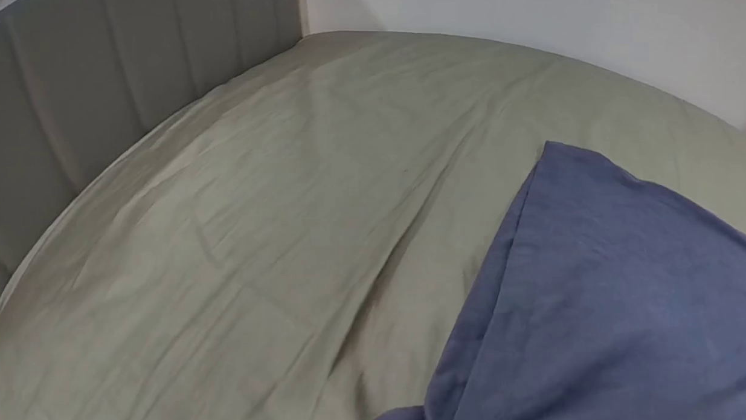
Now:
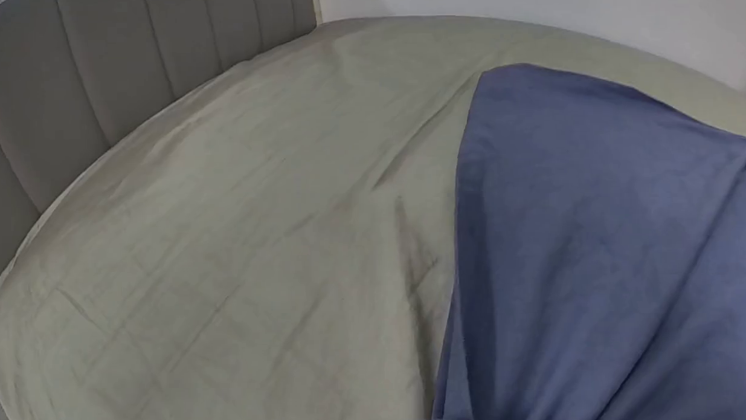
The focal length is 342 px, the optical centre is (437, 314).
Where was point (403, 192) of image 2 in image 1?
[366, 365]
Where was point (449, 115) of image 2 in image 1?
[424, 224]
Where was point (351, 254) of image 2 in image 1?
out of view
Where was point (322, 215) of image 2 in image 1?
[284, 391]
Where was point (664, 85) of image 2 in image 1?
[665, 142]
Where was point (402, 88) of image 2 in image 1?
[377, 169]
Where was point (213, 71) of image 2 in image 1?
[187, 98]
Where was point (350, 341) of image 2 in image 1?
out of view
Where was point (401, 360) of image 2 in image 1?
out of view
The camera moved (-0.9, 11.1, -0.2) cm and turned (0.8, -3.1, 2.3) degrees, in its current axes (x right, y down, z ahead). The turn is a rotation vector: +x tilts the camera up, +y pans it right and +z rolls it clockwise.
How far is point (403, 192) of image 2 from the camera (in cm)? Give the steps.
Same point in image 1: (366, 365)
Lens distortion: small
With the camera's turn undone = (366, 365) rotated by (-0.8, 3.1, -2.3) degrees = (387, 372)
Shift in y = 372 - 192 = 180 px
Pixels from centre = 372 - 314 = 58 px
Depth = (focal length * move down - pixels from centre * move ahead) / shift = (342 * 11.1 - 58 * (-0.2)) / 180 = (3796.2 - (-11.6)) / 180 = 3807.8 / 180 = 21.2 cm
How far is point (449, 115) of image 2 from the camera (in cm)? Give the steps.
Same point in image 1: (424, 224)
Lens distortion: too large to triangulate
Depth by eye ≈ 27.5 cm
